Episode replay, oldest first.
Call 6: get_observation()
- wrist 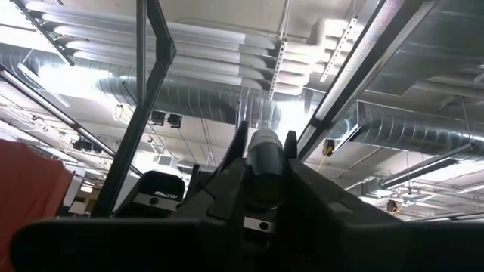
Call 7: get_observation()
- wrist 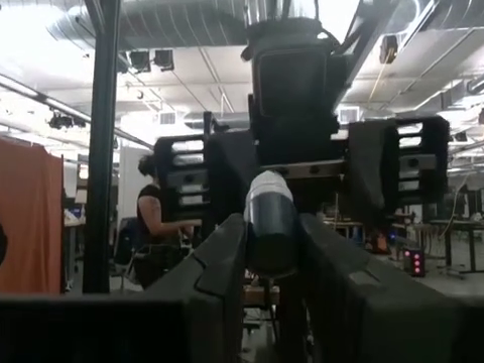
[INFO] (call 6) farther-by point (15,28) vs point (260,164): 245 cm
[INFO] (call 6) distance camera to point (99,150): 497 cm
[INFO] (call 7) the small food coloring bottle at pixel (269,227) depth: 10 cm
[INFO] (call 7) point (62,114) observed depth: 504 cm
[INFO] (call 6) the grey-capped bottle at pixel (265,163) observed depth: 10 cm
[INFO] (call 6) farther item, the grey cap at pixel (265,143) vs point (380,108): point (380,108)
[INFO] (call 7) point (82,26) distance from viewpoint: 291 cm
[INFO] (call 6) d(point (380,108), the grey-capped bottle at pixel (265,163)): 306 cm
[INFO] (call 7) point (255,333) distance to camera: 301 cm
